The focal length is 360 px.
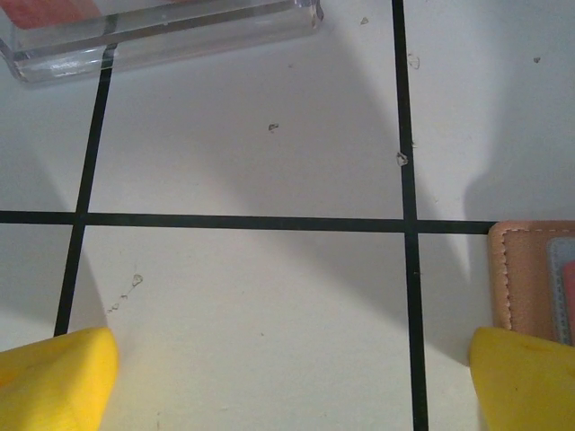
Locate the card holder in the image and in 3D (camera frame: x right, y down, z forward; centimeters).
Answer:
[535,274], at (6.8, 1.6, 9.6)

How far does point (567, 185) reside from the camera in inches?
4.13

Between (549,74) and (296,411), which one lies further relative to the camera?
(549,74)

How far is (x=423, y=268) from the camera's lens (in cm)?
10.1

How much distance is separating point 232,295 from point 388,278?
1.75 inches

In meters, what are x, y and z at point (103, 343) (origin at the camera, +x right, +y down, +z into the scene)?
(-0.046, 0.032, 0.089)

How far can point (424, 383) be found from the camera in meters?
0.093

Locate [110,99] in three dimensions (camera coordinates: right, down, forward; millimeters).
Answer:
(-59, -40, 118)

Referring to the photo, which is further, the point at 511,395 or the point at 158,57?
the point at 158,57

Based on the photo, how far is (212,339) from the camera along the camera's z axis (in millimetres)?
98

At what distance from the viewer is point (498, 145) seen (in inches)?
4.28

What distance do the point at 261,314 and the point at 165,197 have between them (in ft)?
0.151

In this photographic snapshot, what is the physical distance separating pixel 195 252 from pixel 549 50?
0.431 ft

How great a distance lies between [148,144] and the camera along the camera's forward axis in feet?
0.372

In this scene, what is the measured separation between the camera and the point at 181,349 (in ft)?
0.321

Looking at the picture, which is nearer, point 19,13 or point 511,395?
point 511,395

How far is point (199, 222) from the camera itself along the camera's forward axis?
4.19 inches
